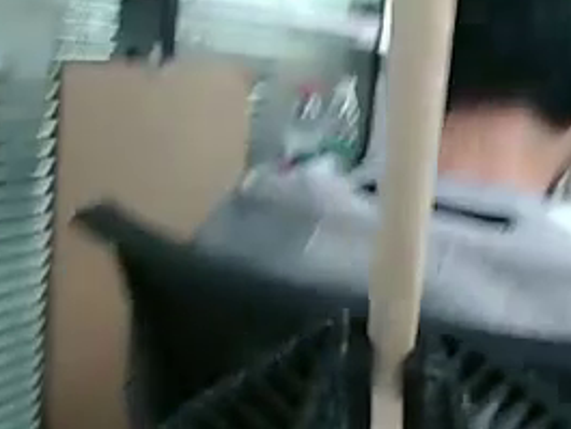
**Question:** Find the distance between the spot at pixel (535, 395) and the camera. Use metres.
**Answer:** 0.11

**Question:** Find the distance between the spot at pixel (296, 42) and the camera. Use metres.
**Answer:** 1.76

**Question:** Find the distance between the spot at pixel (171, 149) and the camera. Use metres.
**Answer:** 1.40

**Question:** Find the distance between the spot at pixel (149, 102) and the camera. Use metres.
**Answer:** 1.34

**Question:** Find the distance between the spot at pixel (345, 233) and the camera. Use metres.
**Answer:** 0.74

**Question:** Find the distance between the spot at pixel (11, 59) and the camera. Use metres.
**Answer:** 1.14

